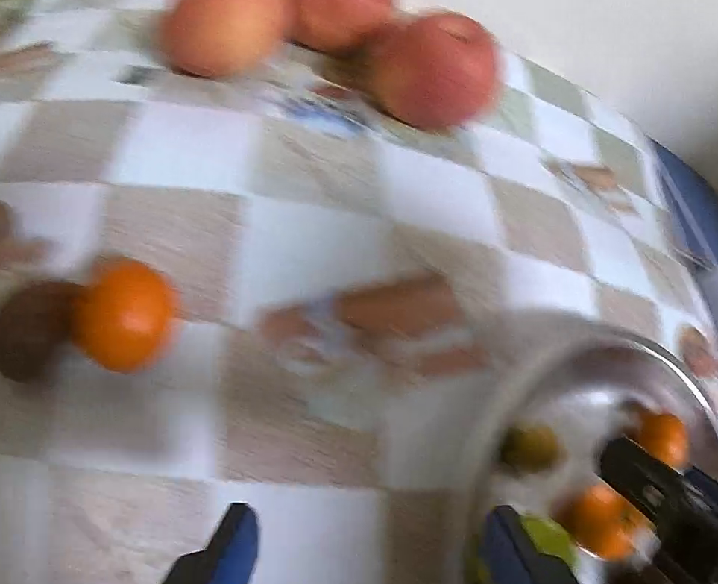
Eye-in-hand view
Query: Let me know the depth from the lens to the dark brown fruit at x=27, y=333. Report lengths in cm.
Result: Approx. 12.5 cm.
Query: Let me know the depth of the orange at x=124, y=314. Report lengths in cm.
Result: Approx. 13.6 cm.
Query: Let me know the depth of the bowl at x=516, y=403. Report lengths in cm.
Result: Approx. 16.9 cm.
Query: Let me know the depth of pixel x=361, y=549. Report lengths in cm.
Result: Approx. 15.4 cm.
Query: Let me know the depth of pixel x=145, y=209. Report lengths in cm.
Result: Approx. 18.5 cm.
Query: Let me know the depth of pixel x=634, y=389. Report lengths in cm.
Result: Approx. 22.2 cm.
